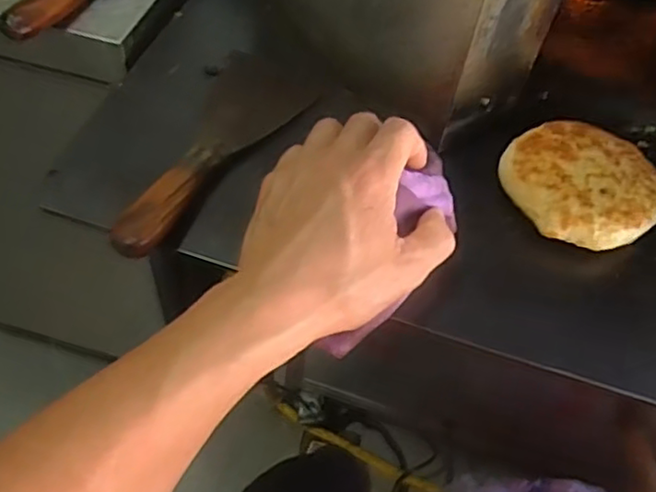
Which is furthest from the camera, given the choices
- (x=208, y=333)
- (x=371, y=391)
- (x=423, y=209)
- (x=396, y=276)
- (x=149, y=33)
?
(x=371, y=391)

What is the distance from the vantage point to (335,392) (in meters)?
1.00

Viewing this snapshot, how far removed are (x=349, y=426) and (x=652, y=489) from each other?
0.45 m

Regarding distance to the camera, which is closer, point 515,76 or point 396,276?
point 396,276

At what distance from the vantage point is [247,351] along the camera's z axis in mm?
309

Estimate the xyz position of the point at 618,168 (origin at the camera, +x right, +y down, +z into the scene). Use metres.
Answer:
(0.186, -0.050, 0.415)

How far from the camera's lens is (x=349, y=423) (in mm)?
1070

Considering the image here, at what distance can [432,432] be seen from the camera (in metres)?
1.02

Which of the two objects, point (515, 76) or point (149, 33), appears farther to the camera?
point (149, 33)

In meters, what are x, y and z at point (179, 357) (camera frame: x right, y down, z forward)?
(-0.071, 0.053, 0.309)

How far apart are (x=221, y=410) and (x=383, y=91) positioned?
0.25 m

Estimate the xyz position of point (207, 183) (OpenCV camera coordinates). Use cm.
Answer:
(-7.6, -3.9, 41.1)

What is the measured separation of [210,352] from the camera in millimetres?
307

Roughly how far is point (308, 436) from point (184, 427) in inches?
29.99

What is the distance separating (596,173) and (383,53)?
6.19 inches

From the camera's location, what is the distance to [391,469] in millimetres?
1002

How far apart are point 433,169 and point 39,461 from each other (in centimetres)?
27.0

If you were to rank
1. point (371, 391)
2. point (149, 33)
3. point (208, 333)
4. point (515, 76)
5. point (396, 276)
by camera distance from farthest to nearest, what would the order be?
point (371, 391)
point (149, 33)
point (515, 76)
point (396, 276)
point (208, 333)

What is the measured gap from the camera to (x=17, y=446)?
296 millimetres

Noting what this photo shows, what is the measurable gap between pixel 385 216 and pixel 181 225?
12.8 cm

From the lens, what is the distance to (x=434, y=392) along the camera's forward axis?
1.00 metres

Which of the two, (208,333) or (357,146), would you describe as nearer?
(208,333)

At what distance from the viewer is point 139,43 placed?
0.50 metres
